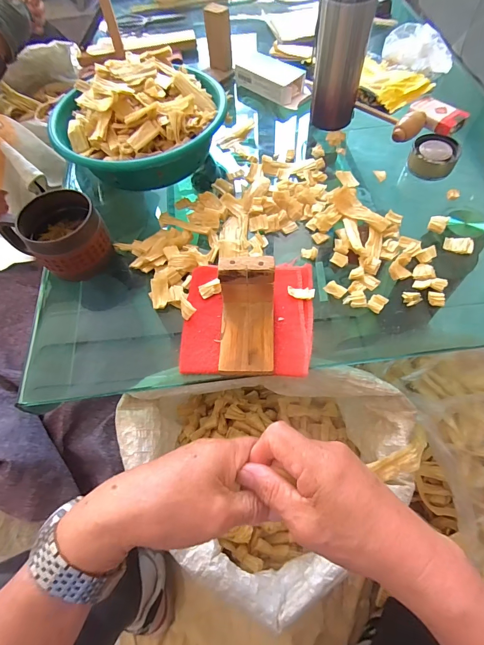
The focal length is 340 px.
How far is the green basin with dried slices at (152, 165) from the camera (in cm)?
54.2
